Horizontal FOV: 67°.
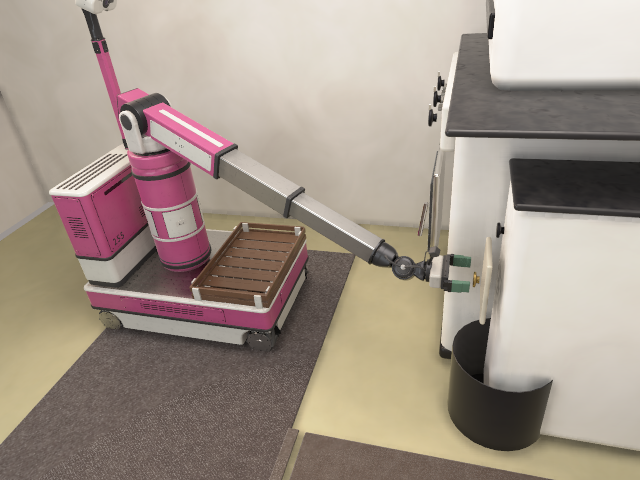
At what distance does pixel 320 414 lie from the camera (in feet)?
5.682

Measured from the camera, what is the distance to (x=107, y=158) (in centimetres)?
208.9

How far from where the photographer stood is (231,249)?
86.79 inches

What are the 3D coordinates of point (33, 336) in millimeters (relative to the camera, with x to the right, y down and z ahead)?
(-1305, 439, 2215)

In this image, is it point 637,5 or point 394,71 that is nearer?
point 637,5

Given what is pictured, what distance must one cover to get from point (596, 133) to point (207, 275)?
150.4cm

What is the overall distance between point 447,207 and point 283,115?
1.004 metres

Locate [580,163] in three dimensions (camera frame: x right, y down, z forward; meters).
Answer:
(0.707, -0.208, 1.319)

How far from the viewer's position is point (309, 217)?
1577 mm

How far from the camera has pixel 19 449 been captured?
1.695 meters

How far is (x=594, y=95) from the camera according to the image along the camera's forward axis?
4.051ft

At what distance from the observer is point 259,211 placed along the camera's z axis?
2963 mm

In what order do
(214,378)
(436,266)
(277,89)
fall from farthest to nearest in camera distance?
(277,89) > (214,378) > (436,266)

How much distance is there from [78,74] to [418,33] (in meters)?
1.918

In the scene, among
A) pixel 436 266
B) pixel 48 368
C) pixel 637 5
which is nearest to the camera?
pixel 637 5

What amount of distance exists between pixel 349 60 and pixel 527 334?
1548 millimetres

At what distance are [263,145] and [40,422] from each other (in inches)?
65.75

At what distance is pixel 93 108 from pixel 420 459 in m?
2.593

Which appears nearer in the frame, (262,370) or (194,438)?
(194,438)

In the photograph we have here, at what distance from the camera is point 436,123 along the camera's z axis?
2385mm

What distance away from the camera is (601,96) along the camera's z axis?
4.016ft

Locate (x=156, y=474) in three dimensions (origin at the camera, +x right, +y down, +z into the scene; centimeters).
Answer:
(-52.8, 75.8, 157.2)
